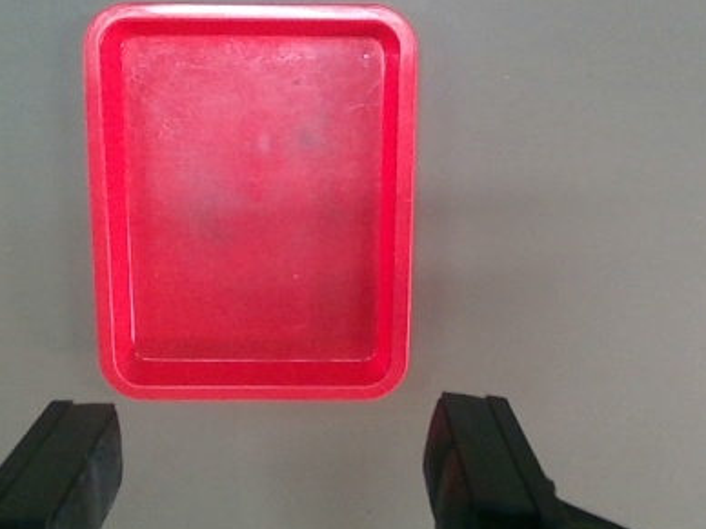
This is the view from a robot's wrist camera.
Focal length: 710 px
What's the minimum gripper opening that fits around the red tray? About 26 cm across.
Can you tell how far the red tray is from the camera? Close to 59 cm.
